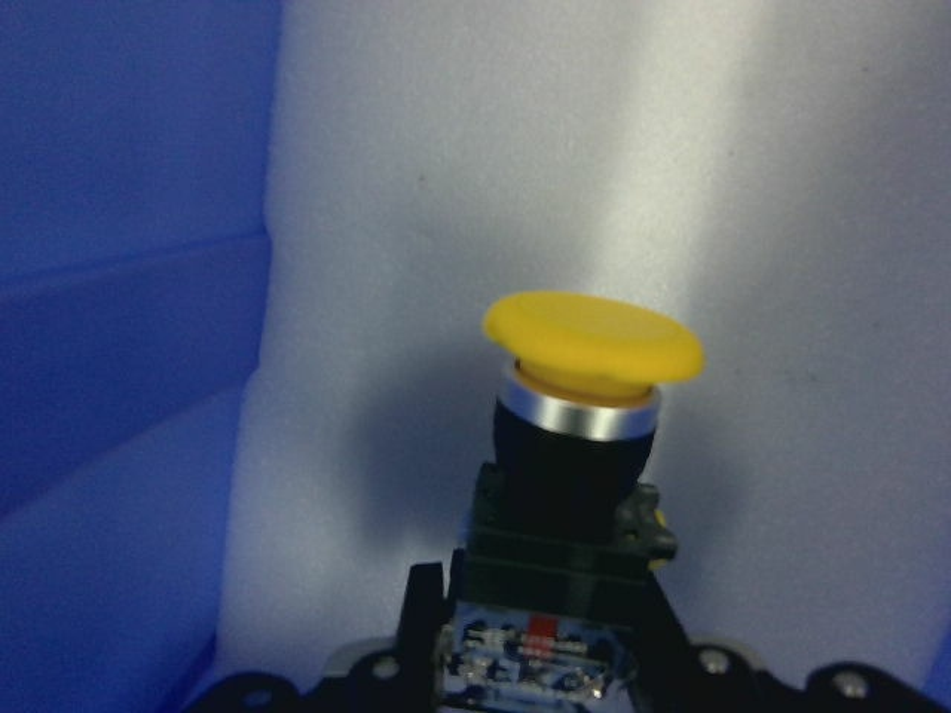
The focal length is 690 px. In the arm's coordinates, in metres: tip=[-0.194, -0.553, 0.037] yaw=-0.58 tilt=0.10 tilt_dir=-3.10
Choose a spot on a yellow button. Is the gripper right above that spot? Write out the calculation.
Yellow button: pixel (580, 345)
Where the gripper would land: (529, 605)
Offset right in the image ≈ 0.011 m
Offset up in the image ≈ 0.063 m
Image right, in the arm's axes = (cos(yaw), sin(yaw)) = (cos(-0.58), sin(-0.58)) = (0.836, -0.548)
Image up, in the arm's axes = (-sin(yaw), cos(yaw)) = (0.548, 0.836)
Move = offset right × image right + offset up × image up = 0.011 × (0.836, -0.548) + 0.063 × (0.548, 0.836) = (0.044, 0.047) m
New position = tip + move = (-0.194, -0.553) + (0.044, 0.047) = (-0.150, -0.506) m
Length of the move = √(0.044² + 0.047²) = 0.064 m
Lined up (within 0.02 m)? 0.064 ≥ 0.02, so no
